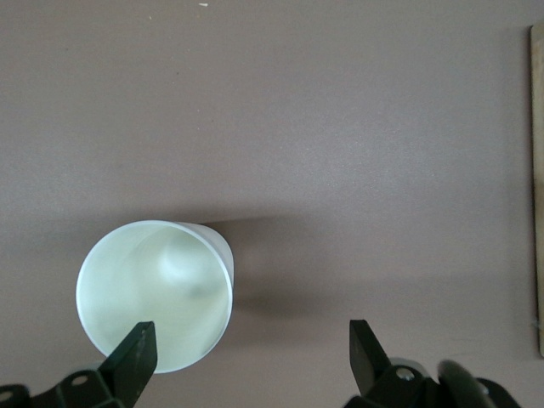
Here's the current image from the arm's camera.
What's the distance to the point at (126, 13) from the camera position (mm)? about 232 mm
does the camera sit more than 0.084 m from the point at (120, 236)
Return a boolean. true
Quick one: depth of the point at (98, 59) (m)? about 0.234 m
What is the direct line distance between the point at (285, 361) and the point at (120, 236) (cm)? about 15.0 cm
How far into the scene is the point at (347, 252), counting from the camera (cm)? about 23.6 cm
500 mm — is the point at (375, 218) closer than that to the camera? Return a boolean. true
